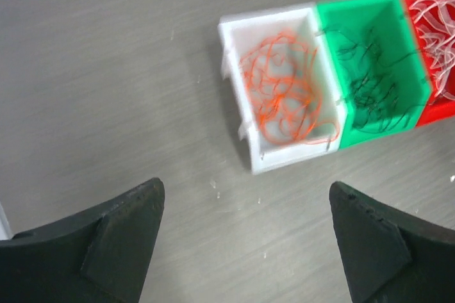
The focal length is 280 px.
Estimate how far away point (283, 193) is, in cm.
37.8
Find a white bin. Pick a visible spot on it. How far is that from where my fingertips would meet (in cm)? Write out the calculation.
Where the fingertips would meet: at (245, 184), depth: about 14.9 cm
White bin: at (245, 29), depth: about 32.3 cm
Ahead = object depth - fingertip depth = 32.3 - 14.9 = 17.4 cm
Right of the fingertips: about -0.3 cm
Down from the fingertips: about -16.1 cm
Total distance = sqrt(ahead^2 + right^2 + down^2) = sqrt(17.4^2 + (-0.3)^2 + (-16.1)^2) = 23.7 cm
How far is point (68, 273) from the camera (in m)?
0.070
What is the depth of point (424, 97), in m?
0.349
